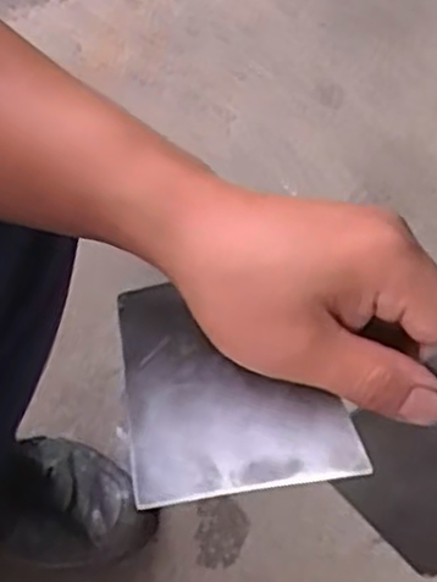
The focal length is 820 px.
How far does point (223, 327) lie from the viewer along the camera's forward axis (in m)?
0.30

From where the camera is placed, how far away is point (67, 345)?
2.683ft

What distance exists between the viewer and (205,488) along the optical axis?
10.76 inches

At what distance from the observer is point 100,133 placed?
314 millimetres

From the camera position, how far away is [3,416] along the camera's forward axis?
1.850 ft

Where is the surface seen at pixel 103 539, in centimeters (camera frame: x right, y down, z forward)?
(-8.7, 18.9, 67.4)

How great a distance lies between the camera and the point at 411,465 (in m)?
0.32

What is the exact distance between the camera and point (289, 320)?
0.930 ft

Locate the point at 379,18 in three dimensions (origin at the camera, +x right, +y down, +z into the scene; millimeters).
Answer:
(211, -358, 1030)

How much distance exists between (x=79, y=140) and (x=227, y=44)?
0.76 metres

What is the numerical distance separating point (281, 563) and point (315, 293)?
463 millimetres

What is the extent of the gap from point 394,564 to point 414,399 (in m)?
0.42

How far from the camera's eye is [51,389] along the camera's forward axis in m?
0.79

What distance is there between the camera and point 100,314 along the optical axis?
32.73 inches

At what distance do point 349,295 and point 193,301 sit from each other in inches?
2.32

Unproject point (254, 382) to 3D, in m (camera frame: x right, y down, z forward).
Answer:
(0.014, 0.033, 0.309)

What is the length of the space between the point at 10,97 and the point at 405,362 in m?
0.18

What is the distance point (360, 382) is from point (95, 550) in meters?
0.44
